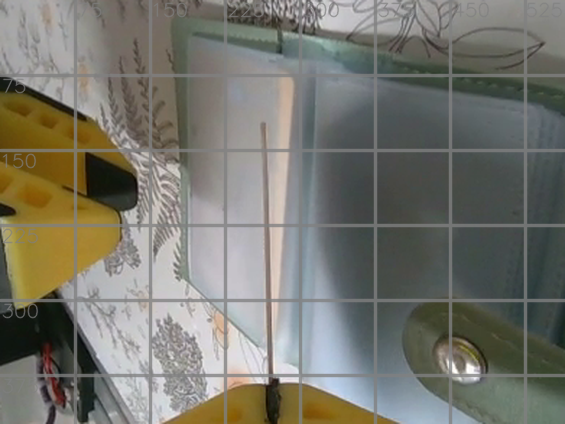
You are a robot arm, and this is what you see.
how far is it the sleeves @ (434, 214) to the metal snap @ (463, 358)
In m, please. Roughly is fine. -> 0.04 meters.
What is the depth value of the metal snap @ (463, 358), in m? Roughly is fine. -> 0.10 meters.
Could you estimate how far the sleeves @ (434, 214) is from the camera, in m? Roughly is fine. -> 0.12 meters.
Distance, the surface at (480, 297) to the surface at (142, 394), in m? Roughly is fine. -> 0.26 meters.
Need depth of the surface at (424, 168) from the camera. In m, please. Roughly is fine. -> 0.12 meters.
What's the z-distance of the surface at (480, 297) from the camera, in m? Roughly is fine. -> 0.12 meters.
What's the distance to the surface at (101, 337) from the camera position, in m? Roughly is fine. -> 0.37 meters.
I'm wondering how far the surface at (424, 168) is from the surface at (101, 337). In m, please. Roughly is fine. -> 0.30 meters.
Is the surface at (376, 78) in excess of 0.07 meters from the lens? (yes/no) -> Yes.
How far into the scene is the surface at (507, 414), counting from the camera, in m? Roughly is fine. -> 0.10 meters.
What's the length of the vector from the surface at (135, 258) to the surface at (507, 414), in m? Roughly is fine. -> 0.23 meters.
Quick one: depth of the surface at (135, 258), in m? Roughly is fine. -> 0.29 meters.
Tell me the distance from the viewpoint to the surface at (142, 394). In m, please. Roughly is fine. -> 0.33 meters.
